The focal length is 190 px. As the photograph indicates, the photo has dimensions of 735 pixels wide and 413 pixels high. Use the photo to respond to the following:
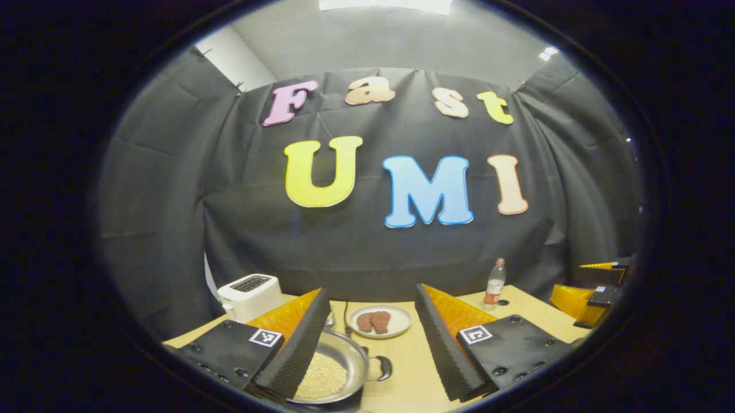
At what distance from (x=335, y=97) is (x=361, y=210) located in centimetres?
71.4

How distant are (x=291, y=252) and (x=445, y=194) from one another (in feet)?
2.328

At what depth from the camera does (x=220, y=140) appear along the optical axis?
0.804m

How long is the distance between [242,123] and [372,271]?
3.965 ft

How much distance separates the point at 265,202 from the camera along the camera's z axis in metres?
0.755

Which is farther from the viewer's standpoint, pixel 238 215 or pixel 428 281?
pixel 238 215

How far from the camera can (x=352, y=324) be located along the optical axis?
19.65 inches

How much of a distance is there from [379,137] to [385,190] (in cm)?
27.5

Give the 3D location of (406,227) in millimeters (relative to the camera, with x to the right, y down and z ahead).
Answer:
(152, 79, 700)

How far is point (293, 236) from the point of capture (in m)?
0.734

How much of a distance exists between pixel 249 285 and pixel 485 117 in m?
1.360

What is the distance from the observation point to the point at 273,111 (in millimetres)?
826

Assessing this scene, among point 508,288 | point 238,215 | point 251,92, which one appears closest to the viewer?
point 508,288

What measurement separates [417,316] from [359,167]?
0.712 m

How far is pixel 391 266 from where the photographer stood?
2.249 feet

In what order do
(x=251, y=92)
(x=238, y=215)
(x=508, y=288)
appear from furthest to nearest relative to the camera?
(x=251, y=92) → (x=238, y=215) → (x=508, y=288)

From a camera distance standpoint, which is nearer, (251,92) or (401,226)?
(401,226)

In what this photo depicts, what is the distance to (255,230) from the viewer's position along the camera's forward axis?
744 millimetres

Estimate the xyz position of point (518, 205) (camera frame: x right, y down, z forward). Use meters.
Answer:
(0.686, -0.021, 0.625)

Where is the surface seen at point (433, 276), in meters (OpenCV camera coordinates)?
(0.268, 0.307, 0.660)

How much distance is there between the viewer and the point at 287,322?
0.083 metres

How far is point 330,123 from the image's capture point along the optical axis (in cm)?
78.7

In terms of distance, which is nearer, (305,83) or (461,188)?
(461,188)
